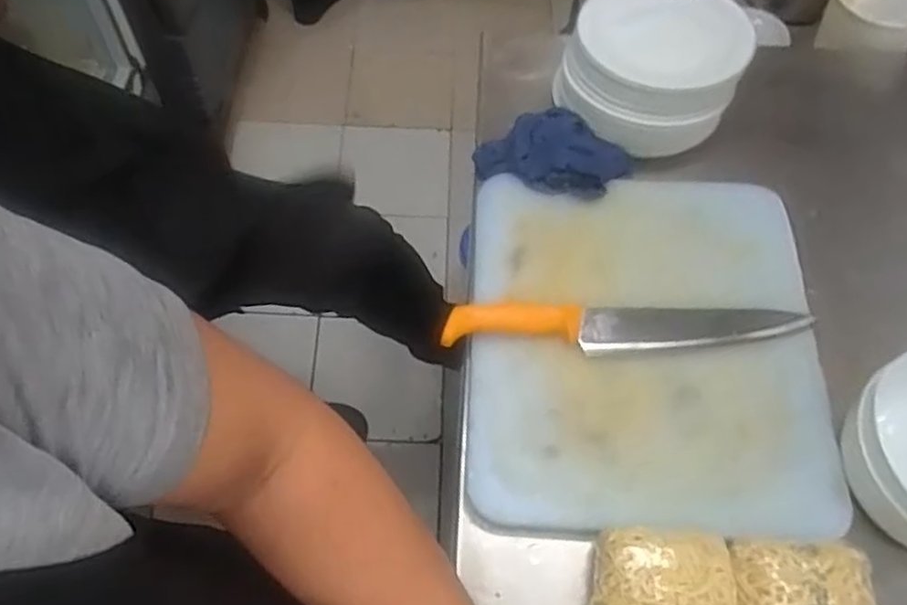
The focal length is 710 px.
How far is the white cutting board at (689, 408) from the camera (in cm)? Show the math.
Opposite edges: (465, 377), (825, 377)
Actual span ≈ 35.8 cm
Span in pixels = 825 − 465 = 360 px
Distance from the camera = focal length × actual span / span in pixels = 710 × 35.8 / 360 = 70.6 cm
